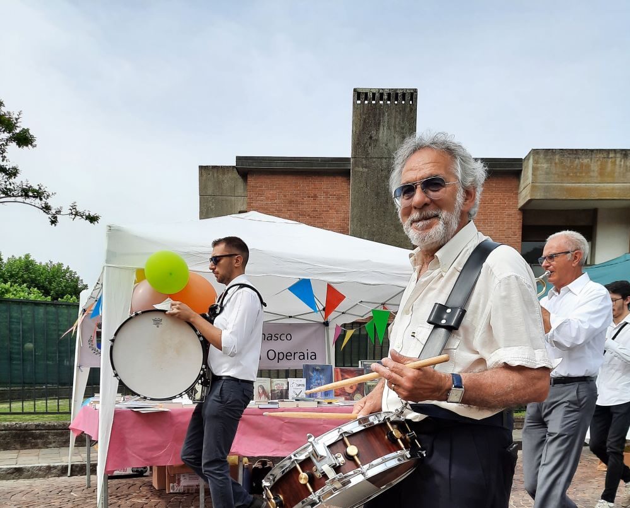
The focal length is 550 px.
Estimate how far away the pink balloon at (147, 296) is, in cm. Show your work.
Edge pixels: (131, 296), (168, 296)
True span ≈ 30.9 cm
Span in the image = 168 - 131 = 37 px
Distance from the camera = focal length · true span / span in the image = 550 · 30.9 / 37 = 459.3 cm
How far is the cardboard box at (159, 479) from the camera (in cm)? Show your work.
Edge pixels: (159, 466), (159, 490)
True span ≈ 25.6 cm
Span in the image = 490 - 466 = 24 px
Distance from the camera = focal length · true span / span in the image = 550 · 25.6 / 24 = 586.7 cm
